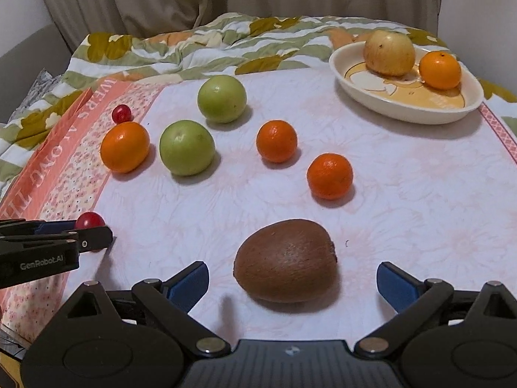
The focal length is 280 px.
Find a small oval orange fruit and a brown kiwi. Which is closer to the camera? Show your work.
Small oval orange fruit: at (125, 145), depth ≈ 24.0 cm
Brown kiwi: at (288, 261), depth ≈ 11.5 cm
Comparison: 11.5 < 24.0
Answer: brown kiwi
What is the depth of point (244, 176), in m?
0.24
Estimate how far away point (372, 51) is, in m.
0.32
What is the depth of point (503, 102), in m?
0.45
